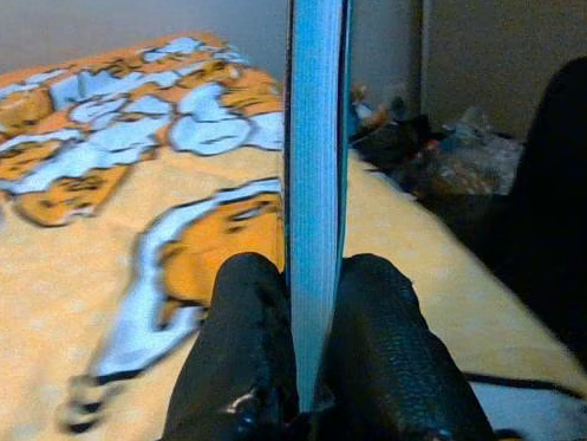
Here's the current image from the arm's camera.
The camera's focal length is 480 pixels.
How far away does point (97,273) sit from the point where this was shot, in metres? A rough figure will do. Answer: 0.37 m
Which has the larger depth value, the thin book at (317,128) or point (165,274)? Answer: point (165,274)
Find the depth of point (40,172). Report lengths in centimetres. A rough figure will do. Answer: 57 cm
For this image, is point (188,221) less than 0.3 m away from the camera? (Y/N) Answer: N
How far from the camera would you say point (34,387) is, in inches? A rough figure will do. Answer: 12 in
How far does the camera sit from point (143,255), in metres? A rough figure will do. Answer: 0.38 m
